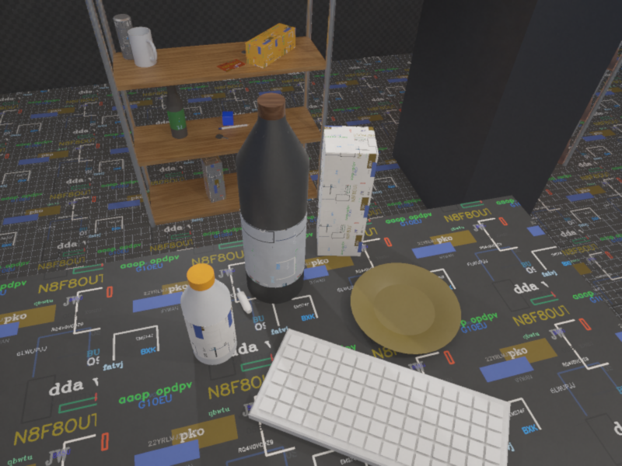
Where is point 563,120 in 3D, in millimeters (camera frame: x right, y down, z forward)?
(852, -379, 1560)

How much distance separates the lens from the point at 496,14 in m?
1.377

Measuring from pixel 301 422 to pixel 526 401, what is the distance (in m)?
0.294

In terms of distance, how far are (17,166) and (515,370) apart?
2236 millimetres

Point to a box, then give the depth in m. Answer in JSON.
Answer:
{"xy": [345, 189], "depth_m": 0.656}

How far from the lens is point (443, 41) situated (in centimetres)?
167.3

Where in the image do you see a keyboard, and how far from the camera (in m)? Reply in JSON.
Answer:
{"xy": [379, 408], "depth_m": 0.565}

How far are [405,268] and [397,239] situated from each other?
0.249 feet

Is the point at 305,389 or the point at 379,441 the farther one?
the point at 305,389

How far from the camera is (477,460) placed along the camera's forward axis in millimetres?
527

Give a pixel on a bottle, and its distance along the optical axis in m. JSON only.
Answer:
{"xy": [273, 203], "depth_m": 0.543}

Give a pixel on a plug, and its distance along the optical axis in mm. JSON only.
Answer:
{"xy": [244, 300], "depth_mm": 675}

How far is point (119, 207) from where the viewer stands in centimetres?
193.8

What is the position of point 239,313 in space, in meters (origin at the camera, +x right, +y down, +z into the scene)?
(-0.104, 0.117, 0.673)

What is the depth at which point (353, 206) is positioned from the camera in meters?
0.679

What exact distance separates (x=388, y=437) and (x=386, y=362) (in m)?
0.099

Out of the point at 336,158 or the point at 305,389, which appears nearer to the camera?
the point at 305,389

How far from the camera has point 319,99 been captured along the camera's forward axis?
2628mm

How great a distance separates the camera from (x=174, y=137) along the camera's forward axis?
1766 millimetres

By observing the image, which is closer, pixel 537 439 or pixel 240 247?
pixel 537 439

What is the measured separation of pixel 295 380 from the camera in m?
0.585
